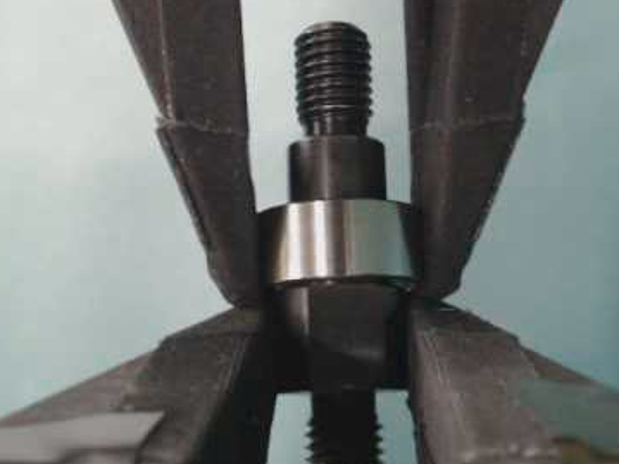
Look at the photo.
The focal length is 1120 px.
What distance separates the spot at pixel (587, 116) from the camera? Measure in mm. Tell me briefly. Roughly 261 millimeters from the viewpoint.
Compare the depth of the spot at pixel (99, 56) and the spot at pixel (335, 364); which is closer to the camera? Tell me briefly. It's the spot at pixel (335, 364).
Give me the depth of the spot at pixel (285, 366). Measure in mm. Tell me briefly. That's 154 millimeters.
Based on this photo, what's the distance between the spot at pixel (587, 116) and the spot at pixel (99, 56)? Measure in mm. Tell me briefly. Best guess: 125 millimeters.
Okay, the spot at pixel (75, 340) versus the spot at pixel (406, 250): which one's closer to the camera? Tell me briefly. the spot at pixel (406, 250)
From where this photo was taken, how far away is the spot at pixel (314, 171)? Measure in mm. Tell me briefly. Looks like 158 millimeters.
